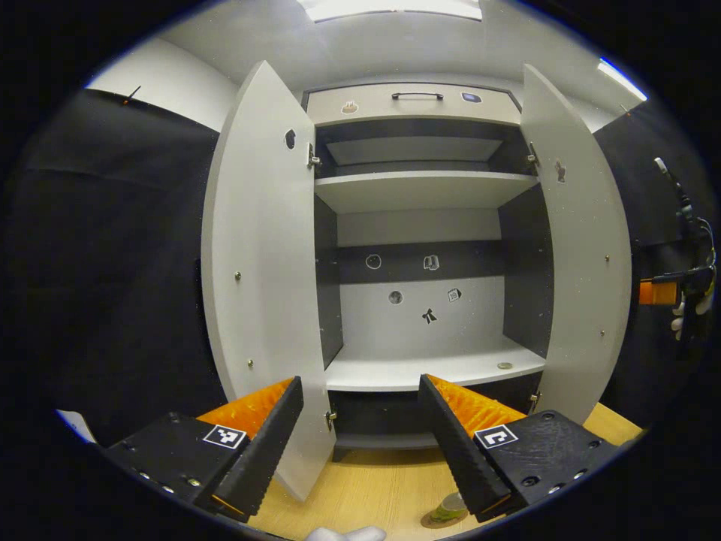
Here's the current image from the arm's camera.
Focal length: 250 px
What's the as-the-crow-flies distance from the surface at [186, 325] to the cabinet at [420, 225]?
903 millimeters.

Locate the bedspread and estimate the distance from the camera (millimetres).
Bedspread not found.

